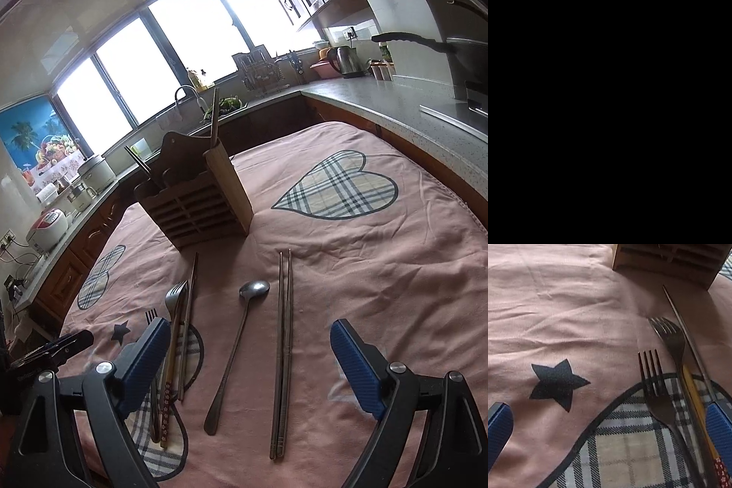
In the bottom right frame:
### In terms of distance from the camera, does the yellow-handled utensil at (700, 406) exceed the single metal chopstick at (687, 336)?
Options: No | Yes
No

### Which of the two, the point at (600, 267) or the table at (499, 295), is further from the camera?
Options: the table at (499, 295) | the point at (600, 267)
the point at (600, 267)

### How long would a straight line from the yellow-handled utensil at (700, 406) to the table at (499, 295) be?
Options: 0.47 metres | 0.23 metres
0.23 metres

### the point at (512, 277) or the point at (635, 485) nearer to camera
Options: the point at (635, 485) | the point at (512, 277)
the point at (635, 485)

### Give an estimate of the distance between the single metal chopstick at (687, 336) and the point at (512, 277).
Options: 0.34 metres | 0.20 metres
0.20 metres

